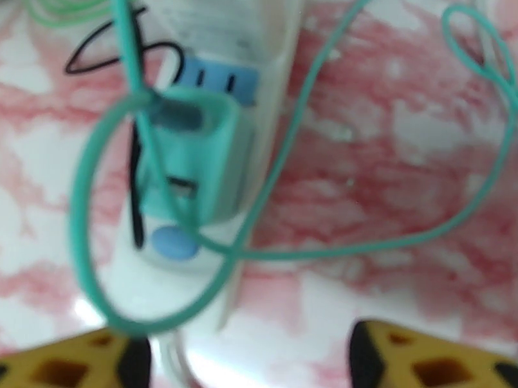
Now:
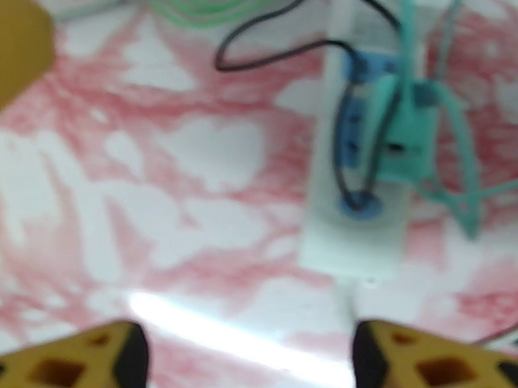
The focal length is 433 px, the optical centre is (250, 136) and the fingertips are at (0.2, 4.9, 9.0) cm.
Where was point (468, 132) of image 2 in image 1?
[347, 170]
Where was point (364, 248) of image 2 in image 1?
[177, 294]
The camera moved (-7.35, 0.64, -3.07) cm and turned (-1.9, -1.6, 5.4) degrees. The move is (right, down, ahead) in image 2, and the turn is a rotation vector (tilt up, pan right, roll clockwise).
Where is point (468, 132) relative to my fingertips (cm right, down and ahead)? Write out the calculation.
Match in image 1: (347, 170)
Lens distortion: too large to triangulate
Depth ≈ 21.6 cm
Right of the camera ≈ 12.1 cm
Down from the camera ≈ -0.2 cm
Offset = (right, down, depth) − fingertips = (12.1, -0.2, 21.6) − (0.2, 4.9, 9.0) = (11.9, -5.1, 12.6) cm
Between the fingers? no
